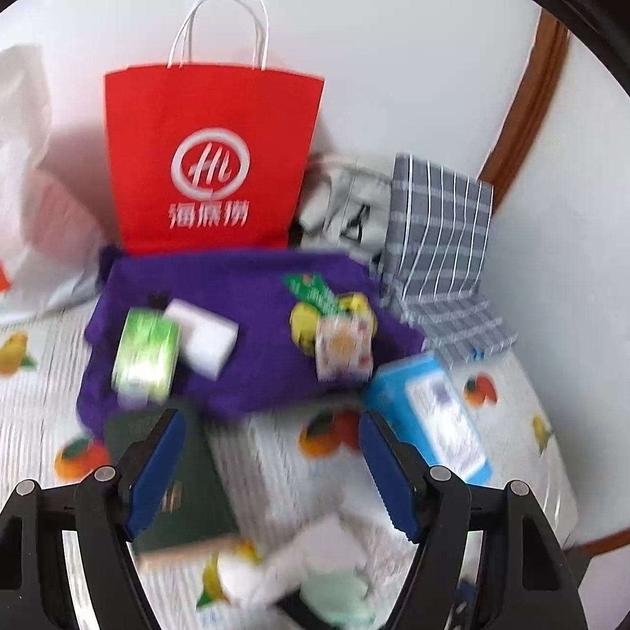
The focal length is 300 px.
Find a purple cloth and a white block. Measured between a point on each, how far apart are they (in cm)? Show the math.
Purple cloth: pixel (248, 301), depth: about 37.1 cm
White block: pixel (205, 335), depth: about 29.5 cm
Offset in the image plane: about 5.7 cm
Depth offset = 37.1 - 29.5 = 7.6 cm
Total distance = sqrt(offset in the image plane^2 + depth offset^2) = sqrt(5.7^2 + 7.6^2) = 9.5 cm
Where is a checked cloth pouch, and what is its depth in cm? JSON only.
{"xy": [442, 233], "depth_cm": 37.1}
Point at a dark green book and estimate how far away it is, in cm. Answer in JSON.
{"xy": [181, 485], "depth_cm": 18.1}
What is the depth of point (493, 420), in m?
0.327
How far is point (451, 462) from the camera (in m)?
0.224
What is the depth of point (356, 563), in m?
0.186
